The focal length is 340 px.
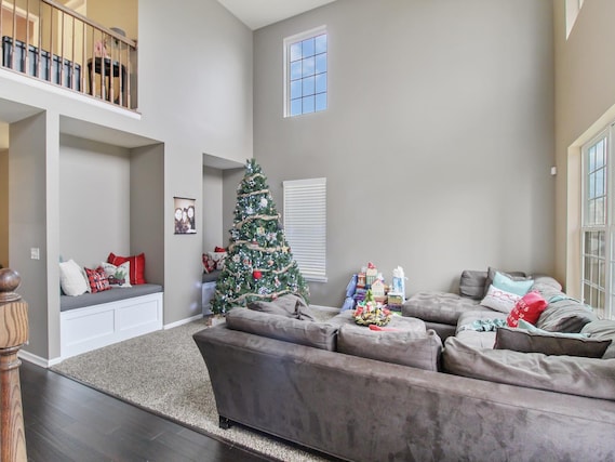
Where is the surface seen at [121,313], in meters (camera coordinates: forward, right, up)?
(4.13, -2.34, -1.03)

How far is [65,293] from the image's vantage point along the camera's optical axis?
382 centimetres

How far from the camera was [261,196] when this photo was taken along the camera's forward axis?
4.94 metres

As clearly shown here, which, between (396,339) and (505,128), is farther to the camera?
(505,128)

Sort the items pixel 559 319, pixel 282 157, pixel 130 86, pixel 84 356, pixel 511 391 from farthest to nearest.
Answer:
pixel 282 157 → pixel 130 86 → pixel 84 356 → pixel 559 319 → pixel 511 391

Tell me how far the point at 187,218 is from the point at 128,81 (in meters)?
1.95

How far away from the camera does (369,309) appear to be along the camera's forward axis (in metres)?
3.40

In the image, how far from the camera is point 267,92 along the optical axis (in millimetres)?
6326

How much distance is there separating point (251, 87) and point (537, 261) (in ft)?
18.0

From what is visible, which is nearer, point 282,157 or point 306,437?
point 306,437

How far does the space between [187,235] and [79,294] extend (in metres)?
1.58

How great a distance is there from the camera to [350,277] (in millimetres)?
5608

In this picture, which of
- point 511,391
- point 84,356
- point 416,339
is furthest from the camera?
point 84,356

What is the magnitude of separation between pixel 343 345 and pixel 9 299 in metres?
1.60

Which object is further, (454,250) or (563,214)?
(454,250)

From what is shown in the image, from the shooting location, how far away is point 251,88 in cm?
640

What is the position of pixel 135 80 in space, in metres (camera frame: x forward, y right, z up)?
(4.30, -2.25, 1.96)

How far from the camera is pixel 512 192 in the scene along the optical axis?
4.60 metres

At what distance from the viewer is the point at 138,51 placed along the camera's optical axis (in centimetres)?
427

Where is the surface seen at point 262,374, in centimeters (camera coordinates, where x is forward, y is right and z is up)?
(210, -29, -90)

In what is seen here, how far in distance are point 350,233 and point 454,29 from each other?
3.29 metres

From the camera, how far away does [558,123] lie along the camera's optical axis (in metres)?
4.25

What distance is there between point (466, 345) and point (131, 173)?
498cm
